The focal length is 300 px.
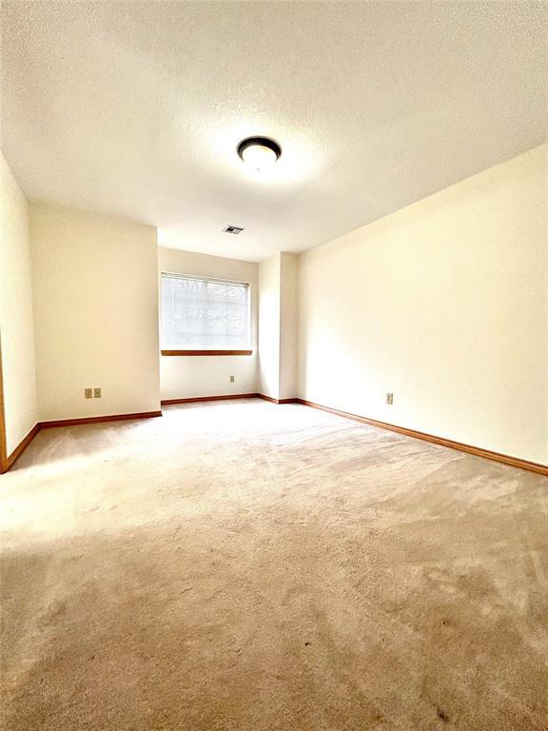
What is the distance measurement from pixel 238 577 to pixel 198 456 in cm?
138

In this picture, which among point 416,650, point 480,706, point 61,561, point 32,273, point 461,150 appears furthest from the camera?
point 32,273

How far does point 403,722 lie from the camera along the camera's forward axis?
0.71 m

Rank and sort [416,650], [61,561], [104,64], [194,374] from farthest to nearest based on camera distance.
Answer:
[194,374]
[104,64]
[61,561]
[416,650]

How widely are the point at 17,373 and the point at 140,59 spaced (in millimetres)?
2439

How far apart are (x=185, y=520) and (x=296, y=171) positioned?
2668mm

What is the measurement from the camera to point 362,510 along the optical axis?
1655 millimetres

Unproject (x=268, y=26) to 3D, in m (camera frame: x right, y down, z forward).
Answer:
(-0.02, -1.54, 1.37)

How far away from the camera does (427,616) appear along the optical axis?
3.28ft

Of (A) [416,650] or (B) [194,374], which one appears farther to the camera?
(B) [194,374]

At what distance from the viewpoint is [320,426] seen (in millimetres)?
3381

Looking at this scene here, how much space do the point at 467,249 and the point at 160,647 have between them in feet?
10.5

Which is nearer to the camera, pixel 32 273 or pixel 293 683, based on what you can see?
pixel 293 683

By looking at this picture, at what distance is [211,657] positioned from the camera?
86 centimetres

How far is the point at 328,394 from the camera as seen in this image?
4203mm

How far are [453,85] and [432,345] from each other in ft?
6.22

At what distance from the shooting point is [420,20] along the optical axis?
1330 millimetres

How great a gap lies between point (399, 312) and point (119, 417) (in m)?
3.44

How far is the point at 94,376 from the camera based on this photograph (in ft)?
11.5

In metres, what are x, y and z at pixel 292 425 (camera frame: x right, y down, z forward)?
(0.21, 0.69, 3.41)

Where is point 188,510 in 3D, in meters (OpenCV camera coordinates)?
(-0.47, 0.79, 1.64)

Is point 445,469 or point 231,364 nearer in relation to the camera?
point 445,469

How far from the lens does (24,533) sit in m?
1.42
